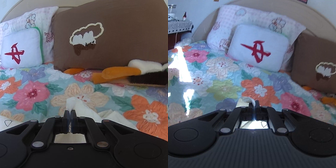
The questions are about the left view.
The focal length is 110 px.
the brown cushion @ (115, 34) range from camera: 0.379 m.
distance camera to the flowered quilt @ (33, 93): 0.355 m.
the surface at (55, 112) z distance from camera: 0.288 m.
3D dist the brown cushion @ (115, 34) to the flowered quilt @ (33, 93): 0.374 m.
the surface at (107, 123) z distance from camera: 0.085 m.
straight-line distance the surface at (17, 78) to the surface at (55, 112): 0.298 m.
